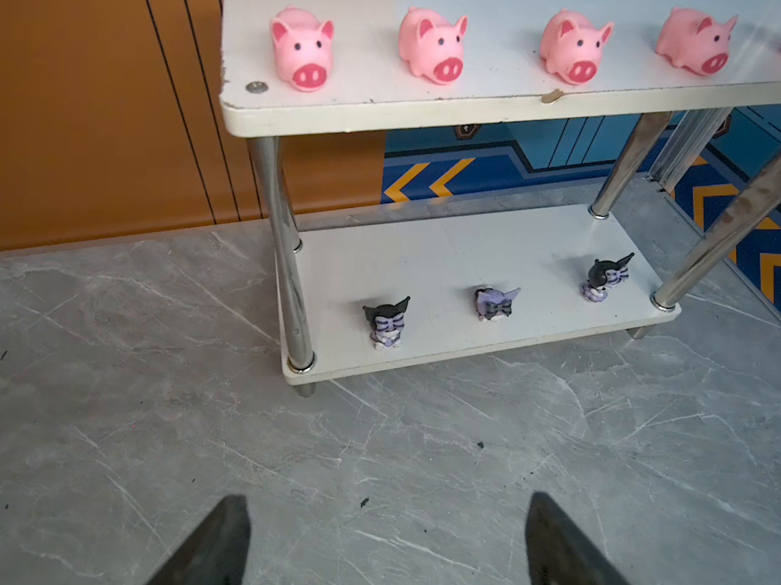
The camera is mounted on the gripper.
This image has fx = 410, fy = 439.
Prompt: Report the depth value at the small pink soft-looking pig located at (574, 40).
Response: 9.4 inches

Prompt: What gripper opening do I need for the small pink soft-looking pig located at (574, 40)?
Response: 1.5 inches

